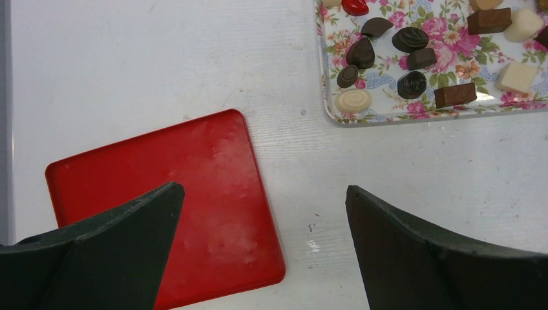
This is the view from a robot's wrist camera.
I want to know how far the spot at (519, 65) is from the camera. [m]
The spot at (519, 65) sits about 0.282m away.

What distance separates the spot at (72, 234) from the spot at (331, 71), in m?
That's roughly 0.292m.

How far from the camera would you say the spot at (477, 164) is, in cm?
Roughly 30.0cm.

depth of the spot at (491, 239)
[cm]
Roughly 29.6cm.

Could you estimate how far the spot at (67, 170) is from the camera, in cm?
33.9cm, roughly.

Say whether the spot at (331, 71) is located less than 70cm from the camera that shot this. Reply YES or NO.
YES

